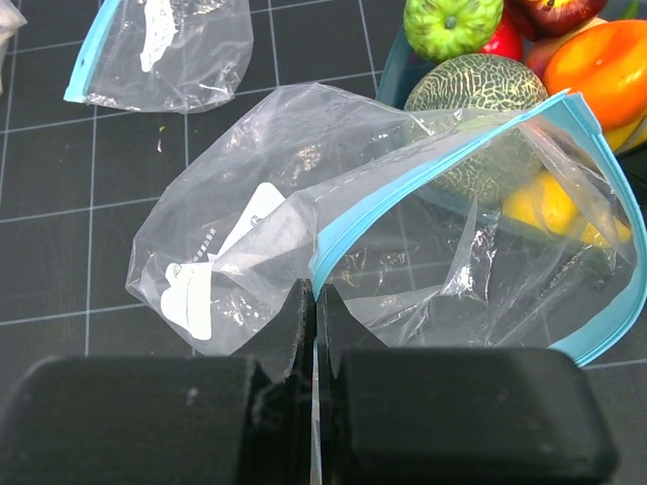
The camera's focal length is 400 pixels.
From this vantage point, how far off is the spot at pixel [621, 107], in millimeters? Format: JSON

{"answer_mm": 287}

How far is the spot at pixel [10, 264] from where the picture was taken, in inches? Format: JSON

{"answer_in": 15.7}

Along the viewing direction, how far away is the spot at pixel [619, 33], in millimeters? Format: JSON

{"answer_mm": 287}

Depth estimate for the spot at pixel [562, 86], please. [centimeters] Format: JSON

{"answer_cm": 31.0}

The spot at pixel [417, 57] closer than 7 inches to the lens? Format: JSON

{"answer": false}

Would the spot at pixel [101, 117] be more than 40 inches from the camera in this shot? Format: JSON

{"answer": false}

